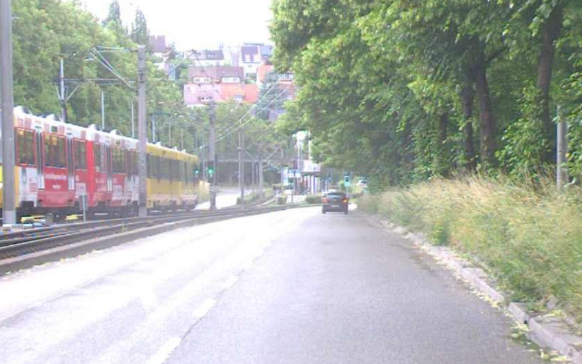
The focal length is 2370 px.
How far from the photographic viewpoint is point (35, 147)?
6344 cm

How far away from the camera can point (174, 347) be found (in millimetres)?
19414

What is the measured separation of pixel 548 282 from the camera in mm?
23463

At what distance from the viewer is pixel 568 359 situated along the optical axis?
19019 mm

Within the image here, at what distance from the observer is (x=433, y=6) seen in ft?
149

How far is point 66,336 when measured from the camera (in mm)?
20278

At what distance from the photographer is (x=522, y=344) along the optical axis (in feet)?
66.7

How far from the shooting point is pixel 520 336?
2124cm

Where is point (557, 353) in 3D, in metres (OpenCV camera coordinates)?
(2.20, 1.41, 19.47)

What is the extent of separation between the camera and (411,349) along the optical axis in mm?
19707
